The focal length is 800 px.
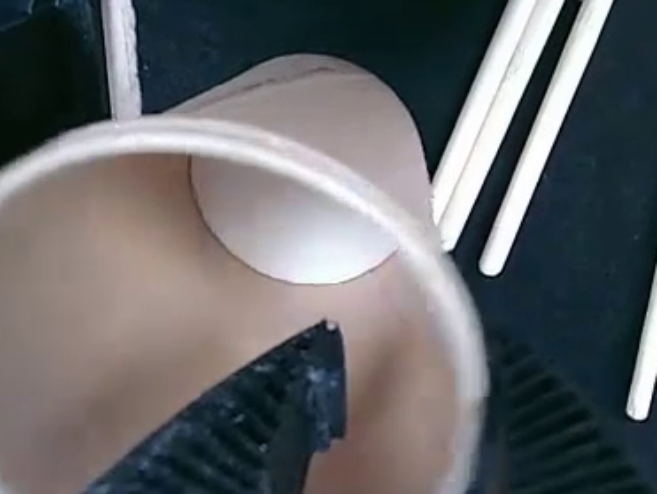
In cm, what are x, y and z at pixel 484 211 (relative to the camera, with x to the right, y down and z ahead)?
(3.7, -0.9, 19.1)

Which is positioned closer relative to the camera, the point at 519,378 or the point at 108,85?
the point at 519,378

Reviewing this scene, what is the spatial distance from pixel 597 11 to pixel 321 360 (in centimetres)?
9.7

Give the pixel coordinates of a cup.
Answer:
(149, 291)

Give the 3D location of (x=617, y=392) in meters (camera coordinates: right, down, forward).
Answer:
(0.077, 0.039, 0.210)

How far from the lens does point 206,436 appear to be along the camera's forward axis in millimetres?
106

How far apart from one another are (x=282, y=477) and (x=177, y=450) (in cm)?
1.5

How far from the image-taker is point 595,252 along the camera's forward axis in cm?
19.2

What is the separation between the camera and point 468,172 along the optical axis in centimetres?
18.4

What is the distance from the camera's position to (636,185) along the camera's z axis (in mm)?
183

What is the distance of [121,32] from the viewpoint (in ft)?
0.586

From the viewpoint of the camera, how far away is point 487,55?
0.564ft

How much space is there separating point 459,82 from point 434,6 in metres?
0.017

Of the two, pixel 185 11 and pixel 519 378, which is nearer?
pixel 519 378

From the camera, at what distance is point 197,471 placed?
101 mm

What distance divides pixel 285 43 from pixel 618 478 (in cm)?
11.7

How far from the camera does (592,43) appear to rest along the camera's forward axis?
16.8cm

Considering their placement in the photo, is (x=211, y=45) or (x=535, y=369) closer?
(x=535, y=369)
